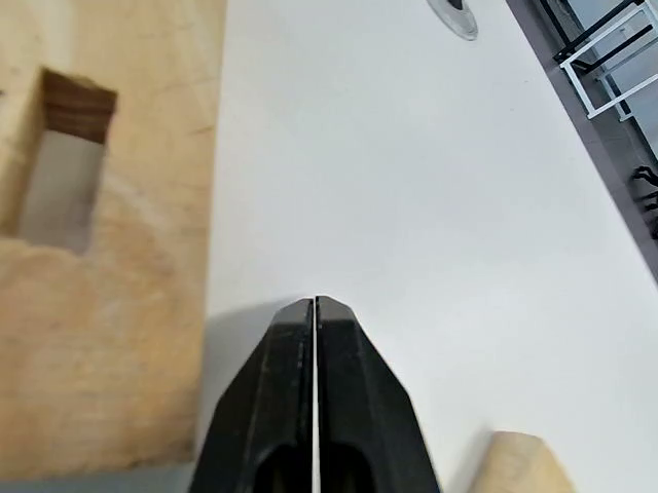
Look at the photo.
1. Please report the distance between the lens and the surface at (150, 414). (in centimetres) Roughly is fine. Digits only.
6
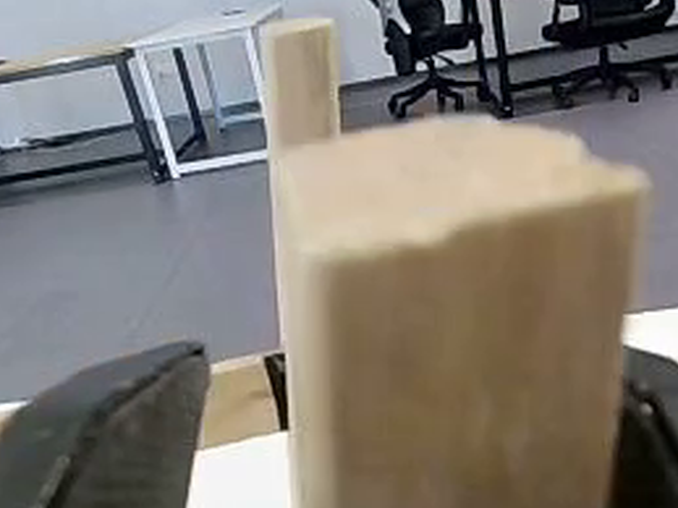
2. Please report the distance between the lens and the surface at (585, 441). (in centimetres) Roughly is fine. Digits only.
7
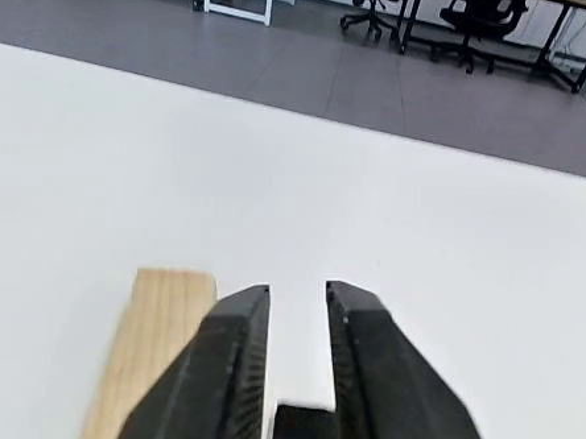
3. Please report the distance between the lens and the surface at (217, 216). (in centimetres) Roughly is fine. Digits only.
25
